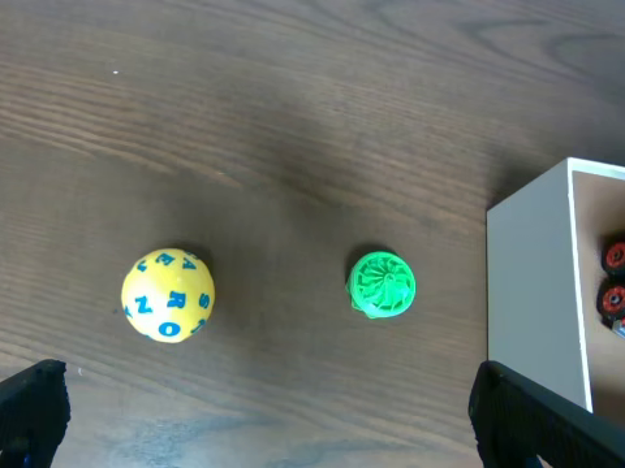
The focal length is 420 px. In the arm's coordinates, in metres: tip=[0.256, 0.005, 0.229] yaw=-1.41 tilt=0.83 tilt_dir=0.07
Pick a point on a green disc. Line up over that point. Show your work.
Green disc: at (380, 281)
Going straight down, the gripper lands at: (232, 393)
Gap right in the picture: about 0.110 m
Gap up in the picture: about 0.081 m
Picture right, in the arm's axes = (cos(yaw), sin(yaw)) = (cos(-1.41), sin(-1.41)) = (0.160, -0.987)
Picture up, in the arm's axes = (-sin(yaw), cos(yaw)) = (0.987, 0.160)
Move = gap right * picture right + gap up * picture up = 0.110 * (0.160, -0.987) + 0.081 * (0.987, 0.160) = (0.098, -0.096) m
Goal = tip + move = (0.256, 0.005) + (0.098, -0.096) = (0.354, -0.091) m
Length of the move = sqrt(0.098^2 + (-0.096)^2) = 0.137 m
Lined up already (within 0.02 m)? 0.137 >= 0.02, so no
